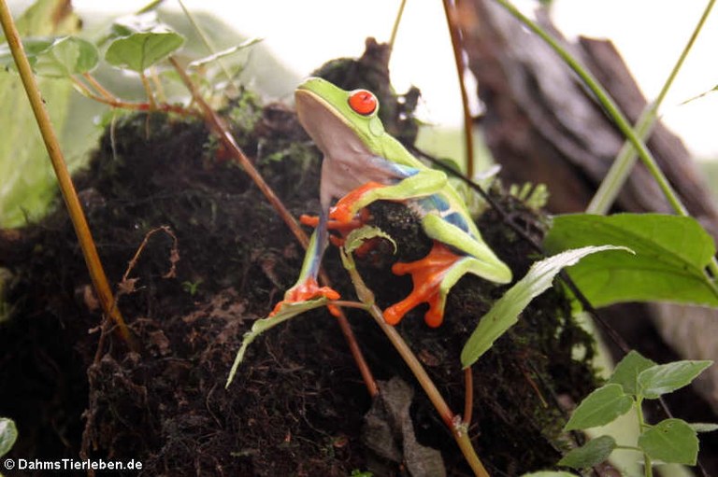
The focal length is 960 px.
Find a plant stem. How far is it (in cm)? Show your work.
Location: (128, 104)
Edge pixels: (75, 89), (196, 115)
Size in the image = √((196 - 75)² + (115 - 89)²) = 124 px
Actual size ≈ 2.7 cm
Distance = focal length × actual size / size in the image = 960 × 2.7 / 124 = 20.9 cm
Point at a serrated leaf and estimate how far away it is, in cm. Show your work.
Location: (521, 300)
Edge pixels: (461, 354), (610, 245)
Size in the image = √((610 - 461)² + (354 - 245)²) = 185 px
Actual size ≈ 3.2 cm
Distance = focal length × actual size / size in the image = 960 × 3.2 / 185 = 16.6 cm
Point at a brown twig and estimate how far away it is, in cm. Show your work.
Location: (279, 208)
Edge pixels: (172, 57), (377, 393)
Size in the image = √((377 - 172)² + (393 - 57)²) = 394 px
Actual size ≈ 8.0 cm
Distance = focal length × actual size / size in the image = 960 × 8.0 / 394 = 19.5 cm
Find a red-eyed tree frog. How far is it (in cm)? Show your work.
Location: (385, 180)
Edge pixels: (299, 85), (451, 287)
Size in the image = √((451 - 299)² + (287 - 85)²) = 253 px
Actual size ≈ 5.1 cm
Distance = focal length × actual size / size in the image = 960 × 5.1 / 253 = 19.4 cm
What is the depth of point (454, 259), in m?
0.193
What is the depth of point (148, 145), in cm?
21.8
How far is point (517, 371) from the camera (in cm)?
19.6
